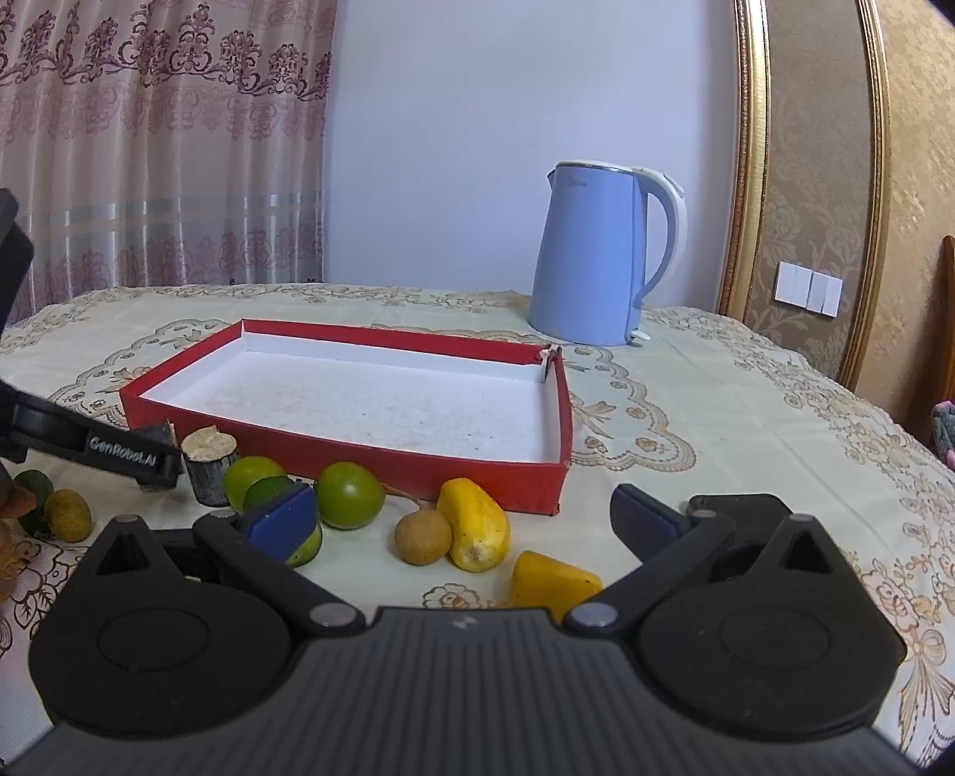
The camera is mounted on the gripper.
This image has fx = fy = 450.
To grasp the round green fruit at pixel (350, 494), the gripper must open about 3.4 cm.
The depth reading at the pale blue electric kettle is 52.1 cm.
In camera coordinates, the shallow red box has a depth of 34.0 cm.
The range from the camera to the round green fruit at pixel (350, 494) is 20.8 cm.
